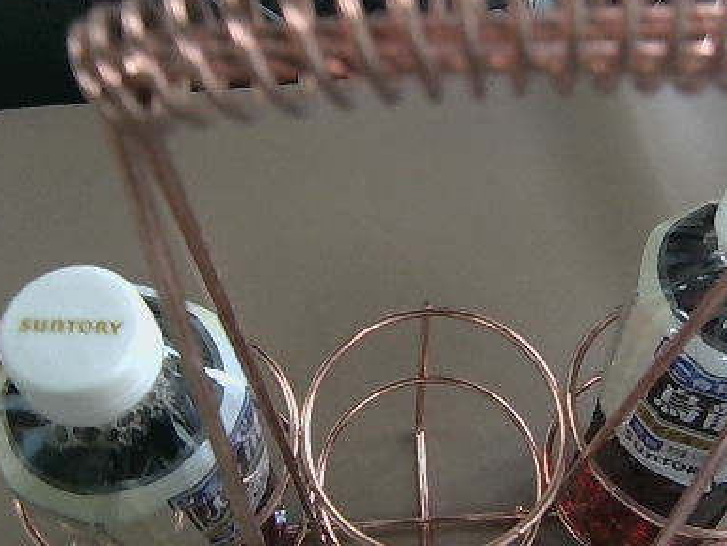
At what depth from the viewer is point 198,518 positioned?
237mm

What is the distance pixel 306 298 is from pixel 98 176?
136mm

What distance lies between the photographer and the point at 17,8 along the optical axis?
496 millimetres

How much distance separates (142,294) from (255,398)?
0.04 m

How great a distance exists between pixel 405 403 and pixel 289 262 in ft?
0.32

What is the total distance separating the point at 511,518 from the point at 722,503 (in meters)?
0.11

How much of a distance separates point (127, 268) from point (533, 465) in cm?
22.1

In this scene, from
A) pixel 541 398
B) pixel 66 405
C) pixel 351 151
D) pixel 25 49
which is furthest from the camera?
pixel 25 49

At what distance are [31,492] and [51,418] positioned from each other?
0.083ft

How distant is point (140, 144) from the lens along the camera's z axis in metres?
0.11

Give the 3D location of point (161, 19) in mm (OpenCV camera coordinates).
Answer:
(-21, -27, 95)

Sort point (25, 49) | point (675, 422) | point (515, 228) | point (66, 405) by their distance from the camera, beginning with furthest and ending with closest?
point (25, 49), point (515, 228), point (675, 422), point (66, 405)

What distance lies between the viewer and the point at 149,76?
0.10 m

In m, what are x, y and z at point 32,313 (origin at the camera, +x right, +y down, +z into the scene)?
(-0.068, 0.008, 0.189)

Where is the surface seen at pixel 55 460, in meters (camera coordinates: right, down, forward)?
(-0.071, 0.043, 0.212)

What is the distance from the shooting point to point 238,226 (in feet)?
1.51

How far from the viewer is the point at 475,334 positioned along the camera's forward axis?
42.5 cm

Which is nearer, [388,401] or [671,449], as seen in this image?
[671,449]

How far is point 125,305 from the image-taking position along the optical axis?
192 mm

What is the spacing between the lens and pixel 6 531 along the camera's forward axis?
384 mm

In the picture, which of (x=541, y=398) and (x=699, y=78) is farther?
(x=541, y=398)

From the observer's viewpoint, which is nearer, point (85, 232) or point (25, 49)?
point (85, 232)

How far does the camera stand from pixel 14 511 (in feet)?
1.27
